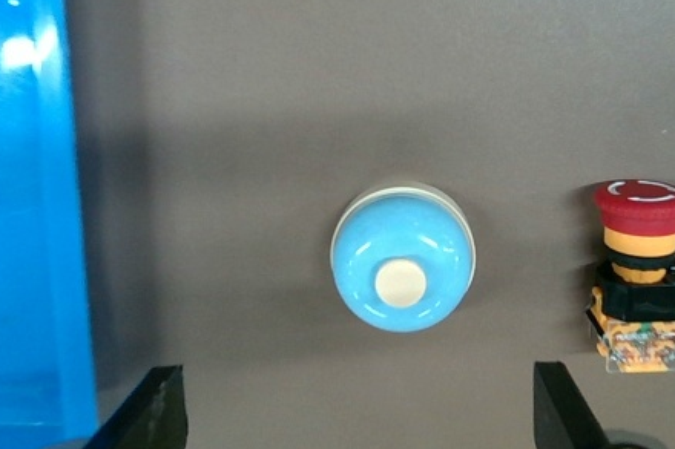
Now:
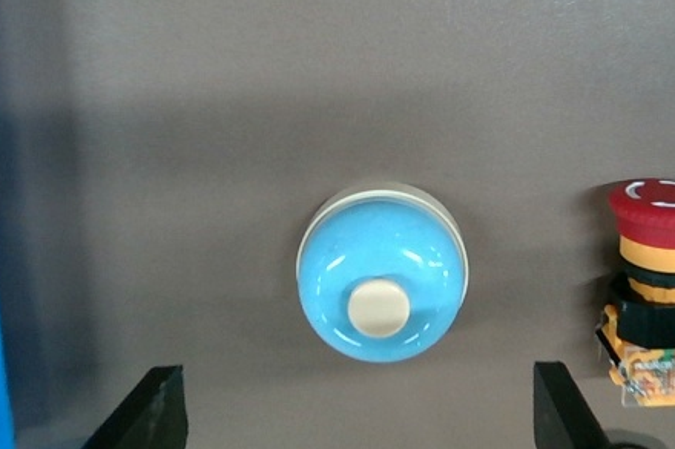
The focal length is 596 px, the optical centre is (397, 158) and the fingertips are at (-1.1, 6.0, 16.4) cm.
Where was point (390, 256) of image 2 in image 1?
[410, 241]
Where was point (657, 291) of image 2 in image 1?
[634, 273]
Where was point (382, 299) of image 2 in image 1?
[404, 275]
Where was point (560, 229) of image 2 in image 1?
[554, 222]
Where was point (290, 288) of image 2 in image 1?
[325, 270]
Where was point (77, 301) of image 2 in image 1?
[147, 282]
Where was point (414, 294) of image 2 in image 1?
[430, 272]
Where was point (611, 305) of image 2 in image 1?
[597, 287]
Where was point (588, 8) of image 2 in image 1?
[576, 36]
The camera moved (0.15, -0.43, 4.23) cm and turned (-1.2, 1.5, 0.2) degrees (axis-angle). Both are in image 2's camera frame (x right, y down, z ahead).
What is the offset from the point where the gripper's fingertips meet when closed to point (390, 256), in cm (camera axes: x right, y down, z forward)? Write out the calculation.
Same point in image 1: (410, 241)
Lens distortion: small
With the camera's turn undone = (410, 241) rotated by (1.2, -1.5, -0.2) degrees = (395, 228)
Parallax in y = 228 − 256 = -28 px
Pixels from centre = 228 − 158 = 70 px
Depth = (focal length × move down − pixels from centre × move ahead) ÷ parallax = (596 × (-0.43) − 70 × 4.23) ÷ (-28) = (-256.28 − 296.1) ÷ (-28) = -552.38 ÷ (-28) = 19.7 cm
Right of the camera = (x − centre x) × depth ÷ focal length = (390 − 397) × 19.7 ÷ 596 = -0.2 cm
Down from the camera = (y − centre y) × depth ÷ focal length = (256 − 158) × 19.7 ÷ 596 = 3.2 cm
From the fingertips = (right, down, depth) − fingertips = (-0.2, 3.2, 19.7) − (-1.1, 6.0, 16.4) = (0.9, -2.8, 3.3) cm
Would the fingertips close on that exact spot? no
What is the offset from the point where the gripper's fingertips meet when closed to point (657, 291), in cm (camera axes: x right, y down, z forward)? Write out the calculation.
Same point in image 1: (634, 273)
Lens distortion: small
With the camera's turn undone = (634, 273) rotated by (1.2, -1.5, -0.2) degrees = (616, 258)
Parallax in x = 616 − 657 = -41 px
Pixels from centre = 616 − 397 = 219 px
Depth = (focal length × move right − pixels from centre × move ahead) ÷ parallax = (596 × 0.15 − 219 × 4.23) ÷ (-41) = (89.4 − 926.37) ÷ (-41) = -836.97 ÷ (-41) = 20.4 cm
Right of the camera = (x − centre x) × depth ÷ focal length = (657 − 397) × 20.4 ÷ 596 = 8.9 cm
Down from the camera = (y − centre y) × depth ÷ focal length = (291 − 158) × 20.4 ÷ 596 = 4.6 cm
From the fingertips = (right, down, depth) − fingertips = (8.9, 4.6, 20.4) − (-1.1, 6.0, 16.4) = (10.0, -1.4, 4.0) cm
Would the fingertips close on that exact spot? no
